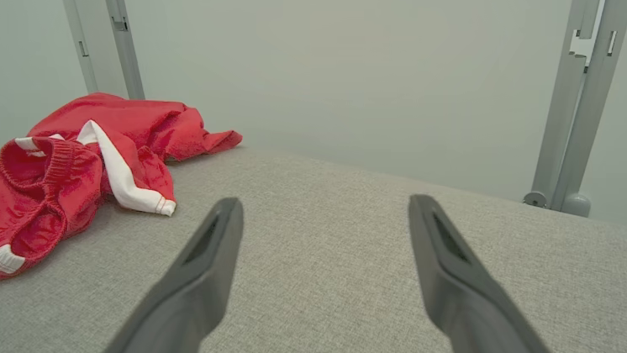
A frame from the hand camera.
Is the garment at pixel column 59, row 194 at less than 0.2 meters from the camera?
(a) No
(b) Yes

(a) No

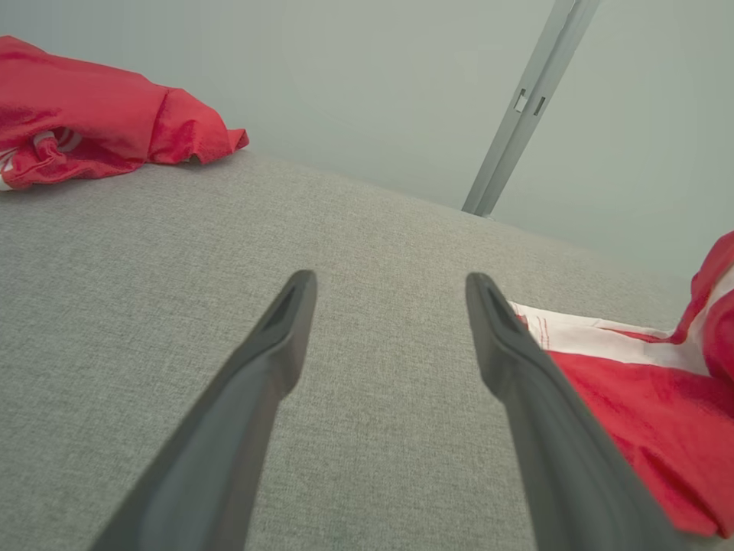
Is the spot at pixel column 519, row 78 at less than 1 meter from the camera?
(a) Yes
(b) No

(a) Yes

